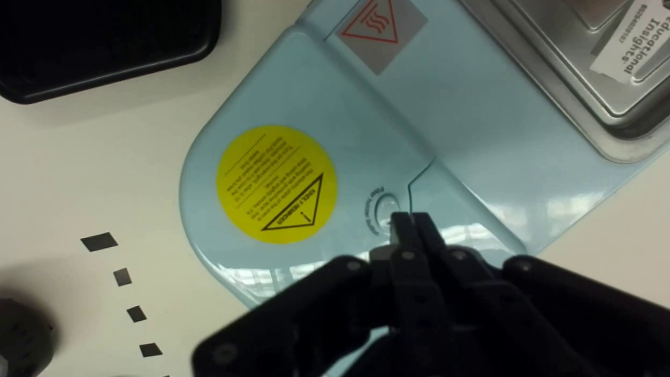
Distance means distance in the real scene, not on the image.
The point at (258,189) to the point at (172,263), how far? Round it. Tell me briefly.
Best guess: 11 inches.
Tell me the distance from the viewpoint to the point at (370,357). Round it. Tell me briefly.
Roughly 3 inches.
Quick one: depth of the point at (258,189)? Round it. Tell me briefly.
8 inches or so.
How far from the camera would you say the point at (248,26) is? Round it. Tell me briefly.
15 inches.
